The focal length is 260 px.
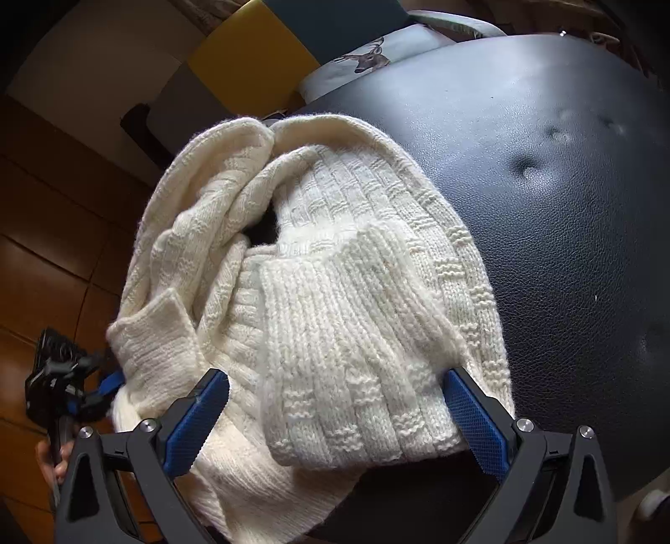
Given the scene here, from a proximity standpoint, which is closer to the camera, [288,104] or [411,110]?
[411,110]

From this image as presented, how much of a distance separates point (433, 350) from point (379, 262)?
48 mm

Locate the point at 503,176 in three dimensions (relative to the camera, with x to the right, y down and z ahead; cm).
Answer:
(12.5, -8.4, 14.6)

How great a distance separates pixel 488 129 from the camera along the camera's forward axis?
16.3 centimetres

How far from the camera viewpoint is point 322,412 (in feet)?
0.341

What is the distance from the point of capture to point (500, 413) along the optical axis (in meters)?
0.069

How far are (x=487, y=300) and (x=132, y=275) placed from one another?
277mm

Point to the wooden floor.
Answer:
[50,209]

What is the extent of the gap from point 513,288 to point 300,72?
89.3 centimetres

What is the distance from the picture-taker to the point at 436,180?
0.177 m

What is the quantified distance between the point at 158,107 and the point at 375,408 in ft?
4.155

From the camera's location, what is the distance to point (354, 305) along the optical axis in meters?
0.119

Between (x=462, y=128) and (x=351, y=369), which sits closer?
(x=351, y=369)

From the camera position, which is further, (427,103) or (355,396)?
(427,103)

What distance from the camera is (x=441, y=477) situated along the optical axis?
107 millimetres

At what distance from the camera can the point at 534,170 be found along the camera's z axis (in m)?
0.133

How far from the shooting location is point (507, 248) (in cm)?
13.2

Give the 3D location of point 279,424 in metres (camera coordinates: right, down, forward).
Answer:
(-0.025, 0.062, 0.106)
